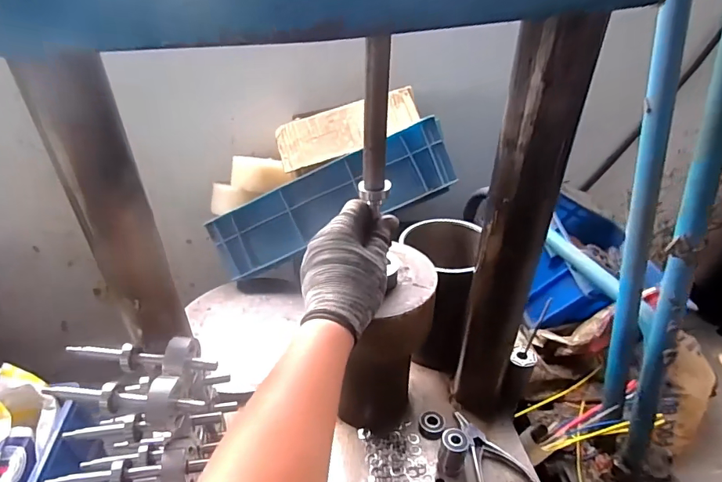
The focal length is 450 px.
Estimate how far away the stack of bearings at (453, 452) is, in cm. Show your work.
Opposite edges: (456, 428), (450, 478)
True size: about 6.2 cm
Size in the image = sqrt((456 - 450)^2 + (478 - 428)^2) = 50 px
Distance = focal length * true size / size in the image = 450 * 6.2 / 50 = 55.8 cm
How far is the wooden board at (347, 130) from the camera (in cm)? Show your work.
Opposite edges: (278, 154), (414, 100)
True size: about 25.5 cm
Size in the image = sqrt((414 - 278)^2 + (154 - 100)^2) = 146 px
Distance = focal length * true size / size in the image = 450 * 25.5 / 146 = 78.6 cm
